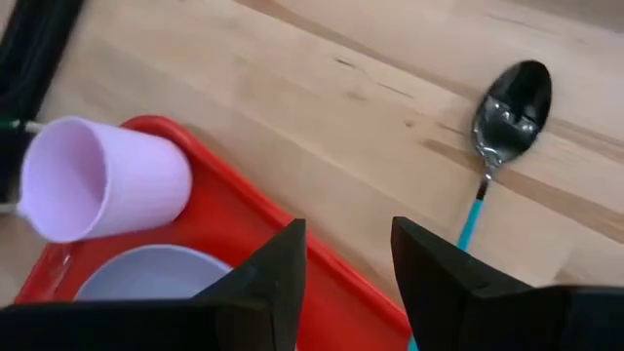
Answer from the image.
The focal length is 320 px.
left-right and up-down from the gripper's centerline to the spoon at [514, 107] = Right by 114 mm, up by 27 mm.
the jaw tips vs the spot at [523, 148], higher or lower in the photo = Lower.
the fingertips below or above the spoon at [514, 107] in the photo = Below.
